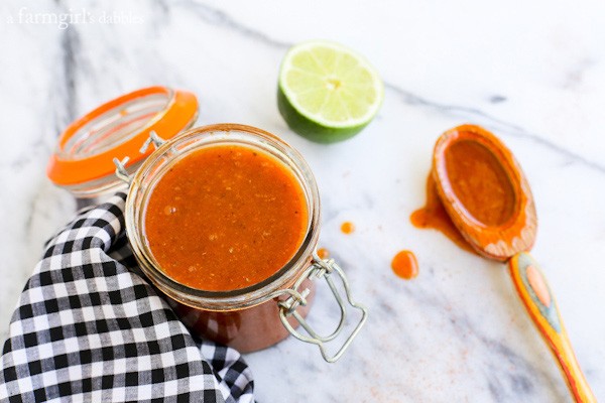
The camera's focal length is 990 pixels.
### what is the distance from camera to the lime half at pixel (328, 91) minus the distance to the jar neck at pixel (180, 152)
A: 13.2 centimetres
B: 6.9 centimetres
B: 6.9 centimetres

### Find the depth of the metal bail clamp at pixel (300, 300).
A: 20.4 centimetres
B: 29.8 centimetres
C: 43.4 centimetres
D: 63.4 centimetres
C: 43.4 centimetres

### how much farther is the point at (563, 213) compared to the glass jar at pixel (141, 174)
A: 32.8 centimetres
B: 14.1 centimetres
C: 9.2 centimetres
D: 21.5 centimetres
C: 9.2 centimetres

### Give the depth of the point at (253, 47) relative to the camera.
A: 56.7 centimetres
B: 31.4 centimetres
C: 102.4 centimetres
A: 56.7 centimetres

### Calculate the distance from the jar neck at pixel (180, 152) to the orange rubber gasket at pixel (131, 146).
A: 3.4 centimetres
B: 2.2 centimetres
A: 3.4 centimetres

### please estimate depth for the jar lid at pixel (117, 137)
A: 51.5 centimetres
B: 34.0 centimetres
A: 51.5 centimetres

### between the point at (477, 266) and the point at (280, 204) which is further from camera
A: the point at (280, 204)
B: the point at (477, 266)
B: the point at (477, 266)

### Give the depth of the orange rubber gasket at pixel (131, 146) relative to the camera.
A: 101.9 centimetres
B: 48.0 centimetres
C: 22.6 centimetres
B: 48.0 centimetres

